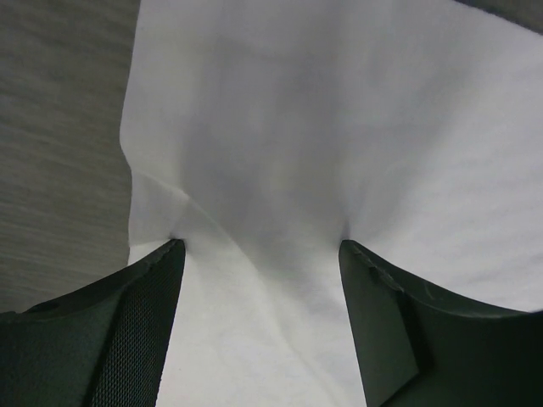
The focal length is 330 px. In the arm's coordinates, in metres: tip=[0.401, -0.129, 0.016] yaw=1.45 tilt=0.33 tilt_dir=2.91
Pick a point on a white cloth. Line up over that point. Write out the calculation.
White cloth: pixel (291, 127)
Where the gripper would land: (264, 243)
Error right in the picture ≈ 0.009 m
Error up in the picture ≈ 0.055 m
Picture right, in the arm's axes = (cos(yaw), sin(yaw)) = (cos(1.45), sin(1.45)) = (0.121, 0.993)
Picture up, in the arm's axes = (-sin(yaw), cos(yaw)) = (-0.993, 0.121)
Move = error right · picture right + error up · picture up = 0.009 · (0.121, 0.993) + 0.055 · (-0.993, 0.121) = (-0.054, 0.016) m
Goal = tip + move = (0.401, -0.129) + (-0.054, 0.016) = (0.347, -0.113) m
Length of the move = √((-0.054)² + 0.016²) = 0.056 m
Already lined up (within 0.02 m)? 0.056 ≥ 0.02, so no
